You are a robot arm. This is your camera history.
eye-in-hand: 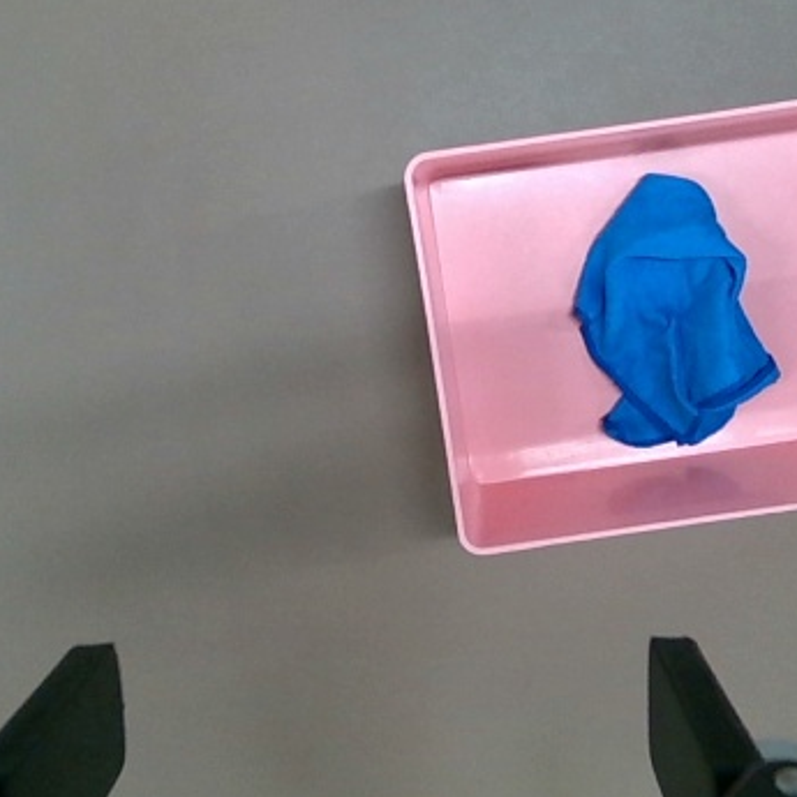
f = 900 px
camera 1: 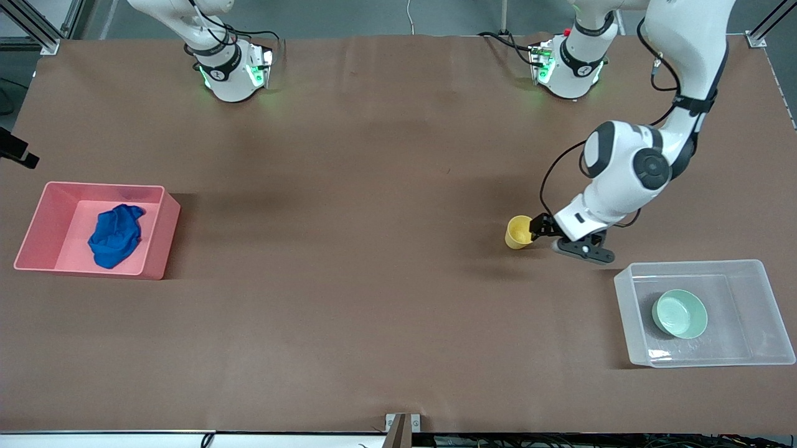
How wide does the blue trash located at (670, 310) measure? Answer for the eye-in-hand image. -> 10.8 cm
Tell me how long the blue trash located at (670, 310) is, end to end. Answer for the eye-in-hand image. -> 17.2 cm
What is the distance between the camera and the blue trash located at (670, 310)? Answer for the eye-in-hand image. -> 59.6 cm
